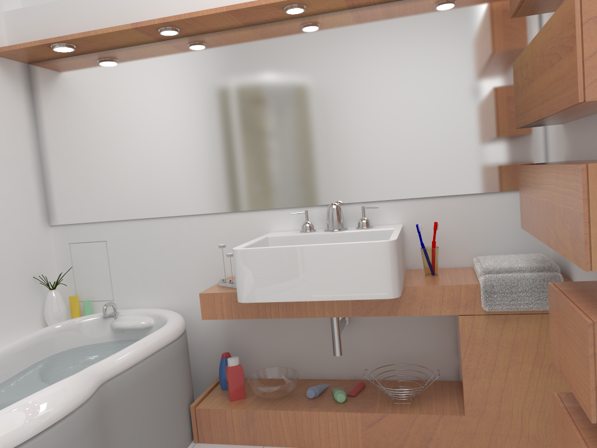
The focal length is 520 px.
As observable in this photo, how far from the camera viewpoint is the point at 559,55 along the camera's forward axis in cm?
128

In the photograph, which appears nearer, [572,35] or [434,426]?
[572,35]

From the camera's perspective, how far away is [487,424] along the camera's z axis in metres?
2.07

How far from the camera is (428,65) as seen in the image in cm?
231

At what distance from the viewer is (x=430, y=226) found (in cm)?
239

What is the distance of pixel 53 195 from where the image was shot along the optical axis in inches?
113

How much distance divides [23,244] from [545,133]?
2.59m

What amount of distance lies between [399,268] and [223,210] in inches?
40.6

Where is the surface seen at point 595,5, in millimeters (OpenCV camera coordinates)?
(642, -472, 1118)

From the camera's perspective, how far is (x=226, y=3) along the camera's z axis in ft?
7.78

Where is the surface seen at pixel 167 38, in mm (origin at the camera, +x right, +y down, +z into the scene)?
(-651, -919, 2560)

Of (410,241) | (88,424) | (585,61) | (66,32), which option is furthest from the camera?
(66,32)

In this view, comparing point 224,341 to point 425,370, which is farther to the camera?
point 224,341

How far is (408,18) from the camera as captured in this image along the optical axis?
2307 millimetres

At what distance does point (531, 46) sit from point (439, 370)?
1.51m

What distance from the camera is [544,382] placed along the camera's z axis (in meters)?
2.00

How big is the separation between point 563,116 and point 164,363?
179 cm

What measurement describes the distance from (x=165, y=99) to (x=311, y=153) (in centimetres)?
81

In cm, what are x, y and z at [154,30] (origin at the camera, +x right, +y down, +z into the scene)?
(-67, -90, 241)

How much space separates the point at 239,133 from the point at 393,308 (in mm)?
1136

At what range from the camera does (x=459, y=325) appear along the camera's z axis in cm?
206

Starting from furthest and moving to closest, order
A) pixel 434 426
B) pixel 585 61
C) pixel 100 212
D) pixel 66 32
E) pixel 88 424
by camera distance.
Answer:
1. pixel 100 212
2. pixel 66 32
3. pixel 434 426
4. pixel 88 424
5. pixel 585 61

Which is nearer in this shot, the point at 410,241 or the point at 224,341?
the point at 410,241
